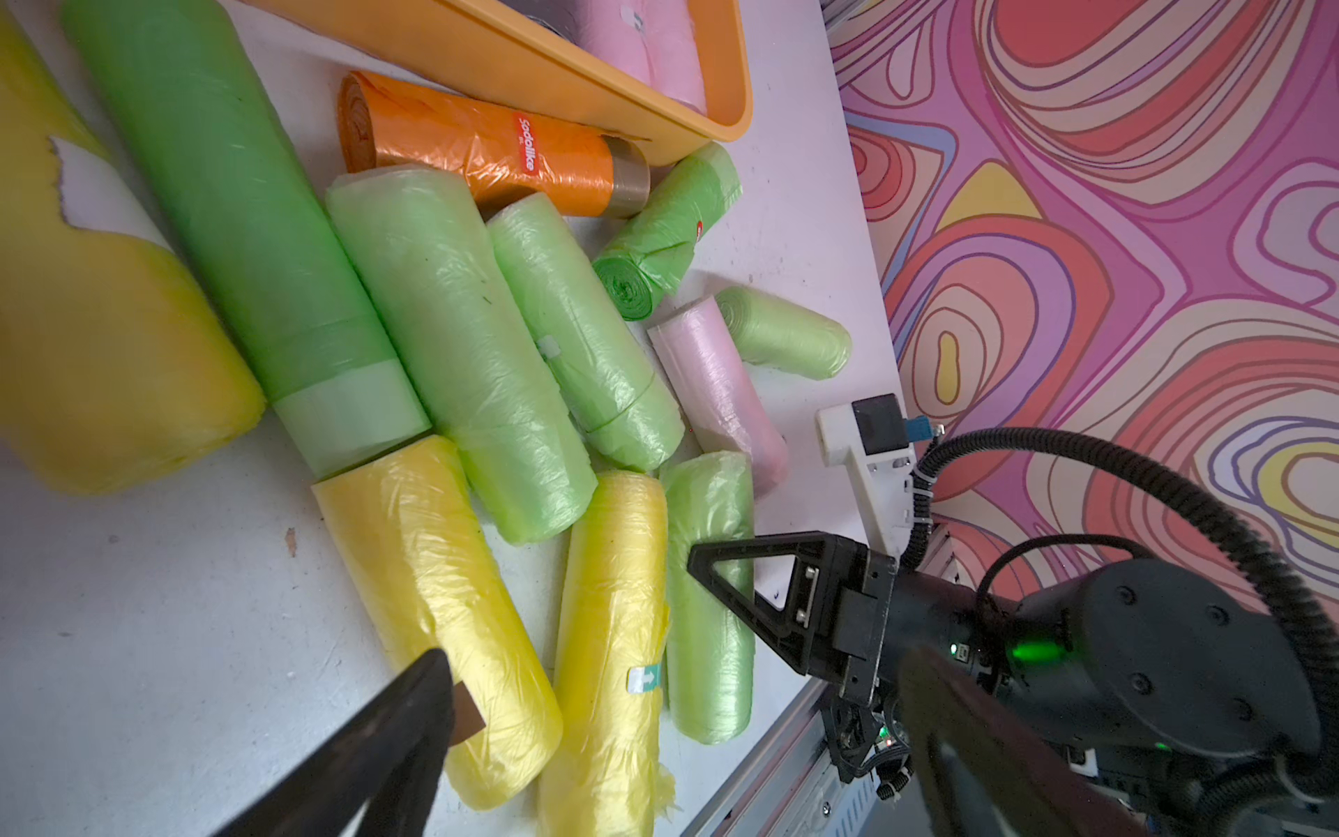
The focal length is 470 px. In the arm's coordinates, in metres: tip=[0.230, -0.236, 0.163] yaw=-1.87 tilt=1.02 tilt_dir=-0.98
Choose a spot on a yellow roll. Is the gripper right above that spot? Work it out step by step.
Yellow roll: at (448, 596)
Going straight down, the gripper lands at: (457, 618)
Offset right in the image ≈ -0.003 m
Offset up in the image ≈ 0.007 m
Image right, in the arm's axes = (cos(yaw), sin(yaw)) = (cos(-1.87), sin(-1.87)) = (-0.295, -0.956)
Image up, in the arm's axes = (-sin(yaw), cos(yaw)) = (0.956, -0.295)
Move = offset right × image right + offset up × image up = -0.003 × (-0.295, -0.956) + 0.007 × (0.956, -0.295) = (0.008, 0.001) m
New position = tip + move = (0.230, -0.236) + (0.008, 0.001) = (0.238, -0.235) m
Length of the move = √(0.008² + 0.001²) = 0.008 m
Lined up (within 0.02 m)? 0.008 < 0.02, so yes
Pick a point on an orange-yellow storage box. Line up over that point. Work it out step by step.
Orange-yellow storage box: at (506, 65)
Going straight down, the gripper lands at: (457, 618)
Offset right in the image ≈ -0.006 m, after correcting for the viewing angle (in raw pixels, the point is right of the landing spot)
Offset up in the image ≈ 0.218 m
Image right, in the arm's axes = (cos(yaw), sin(yaw)) = (cos(-1.87), sin(-1.87)) = (-0.295, -0.956)
Image up, in the arm's axes = (-sin(yaw), cos(yaw)) = (0.956, -0.295)
Move = offset right × image right + offset up × image up = -0.006 × (-0.295, -0.956) + 0.218 × (0.956, -0.295) = (0.210, -0.059) m
New position = tip + move = (0.230, -0.236) + (0.210, -0.059) = (0.440, -0.295) m
Length of the move = √(0.210² + (-0.059)²) = 0.218 m
Lined up before moving (within 0.02 m)? 0.218 ≥ 0.02, so no
